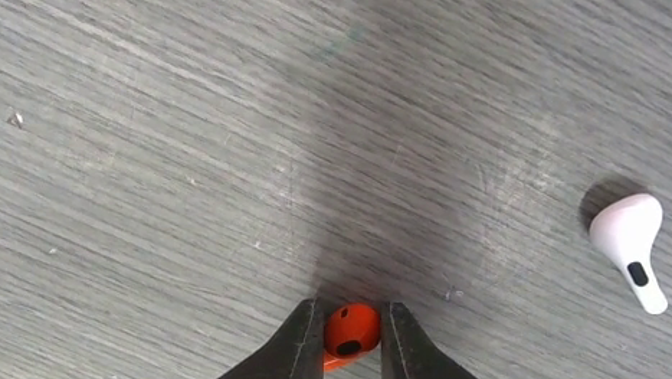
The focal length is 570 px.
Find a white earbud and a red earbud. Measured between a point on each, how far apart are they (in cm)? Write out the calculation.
White earbud: at (628, 247), depth ≈ 12.5 cm
Red earbud: at (351, 330), depth ≈ 14.3 cm
Gap in the image plane ≈ 6.5 cm
Depth gap = 14.3 - 12.5 = 1.8 cm
Straight-line distance = √(gap in the image plane² + depth gap²) = √(6.5² + 1.8²) = 6.7 cm
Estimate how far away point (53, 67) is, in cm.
13.2
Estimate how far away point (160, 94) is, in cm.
13.2
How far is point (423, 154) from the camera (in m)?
0.133
